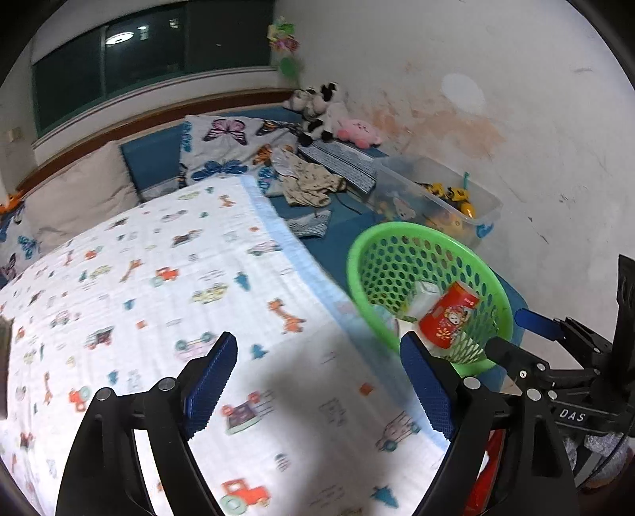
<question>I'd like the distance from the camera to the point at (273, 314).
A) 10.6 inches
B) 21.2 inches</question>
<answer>A)</answer>
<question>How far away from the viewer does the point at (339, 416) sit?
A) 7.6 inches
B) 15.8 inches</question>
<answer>A)</answer>
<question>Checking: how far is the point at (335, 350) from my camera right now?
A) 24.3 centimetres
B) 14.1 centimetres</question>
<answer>A)</answer>
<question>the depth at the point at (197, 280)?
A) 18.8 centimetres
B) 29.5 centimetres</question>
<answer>B)</answer>
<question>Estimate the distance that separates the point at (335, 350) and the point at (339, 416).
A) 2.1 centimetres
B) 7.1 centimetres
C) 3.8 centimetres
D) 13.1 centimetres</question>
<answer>B)</answer>
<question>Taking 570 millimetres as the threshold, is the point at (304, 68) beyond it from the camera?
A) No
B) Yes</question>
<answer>B)</answer>
